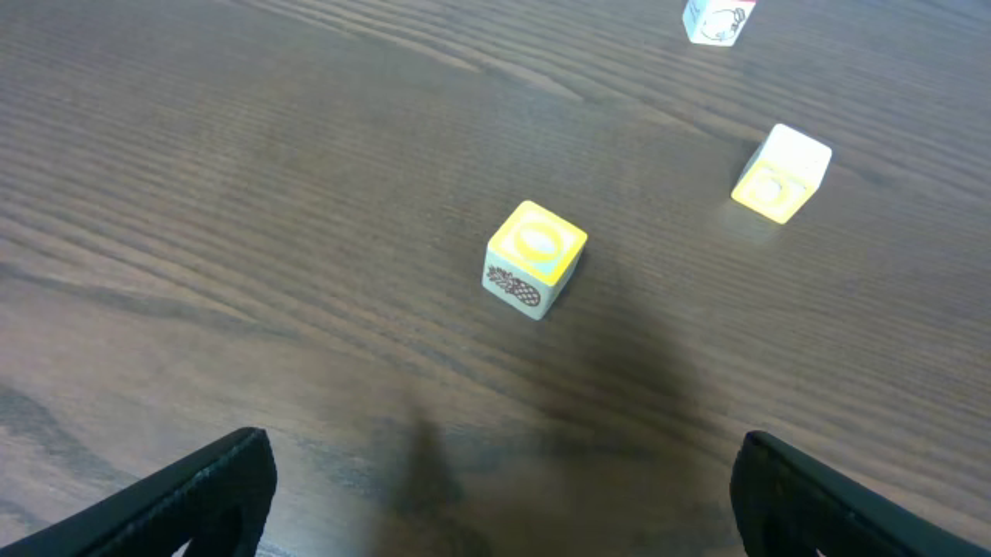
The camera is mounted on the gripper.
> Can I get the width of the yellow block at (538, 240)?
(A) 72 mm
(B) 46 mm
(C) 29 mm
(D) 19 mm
(C)
